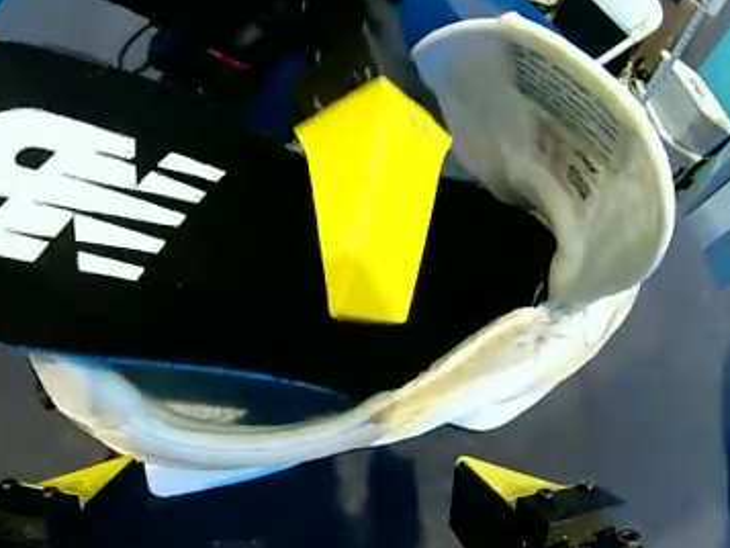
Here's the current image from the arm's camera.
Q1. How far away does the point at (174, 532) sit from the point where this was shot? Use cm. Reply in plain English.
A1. The point at (174, 532) has a depth from the camera of 14.8 cm.

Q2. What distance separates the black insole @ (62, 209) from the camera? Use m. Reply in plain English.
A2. The black insole @ (62, 209) sits 0.050 m from the camera.

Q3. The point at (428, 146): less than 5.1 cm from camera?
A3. No

